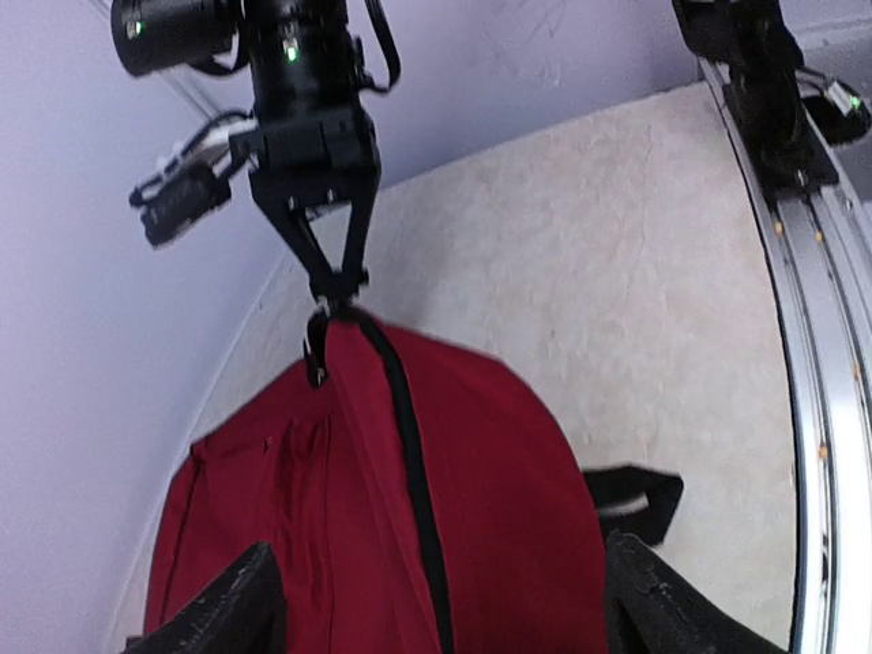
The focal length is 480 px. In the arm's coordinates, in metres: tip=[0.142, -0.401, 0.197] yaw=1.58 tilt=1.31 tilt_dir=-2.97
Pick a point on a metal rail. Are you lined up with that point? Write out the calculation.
Metal rail: at (815, 235)
Where the gripper would land if it went straight down: (629, 639)
Offset right in the picture ≈ 0.216 m
Offset up in the picture ≈ 0.206 m
Picture right, in the arm's axes = (cos(yaw), sin(yaw)) = (cos(1.58), sin(1.58)) = (-0.009, 1.000)
Picture up, in the arm's axes = (-sin(yaw), cos(yaw)) = (-1.000, -0.009)
Move = offset right × picture right + offset up × picture up = 0.216 × (-0.009, 1.000) + 0.206 × (-1.000, -0.009) = (-0.208, 0.214) m
Target = tip + move = (0.142, -0.401) + (-0.208, 0.214) = (-0.066, -0.187) m
Distance to move = √((-0.208)² + 0.214²) = 0.298 m
Lined up (within 0.02 m)? 0.298 ≥ 0.02, so no
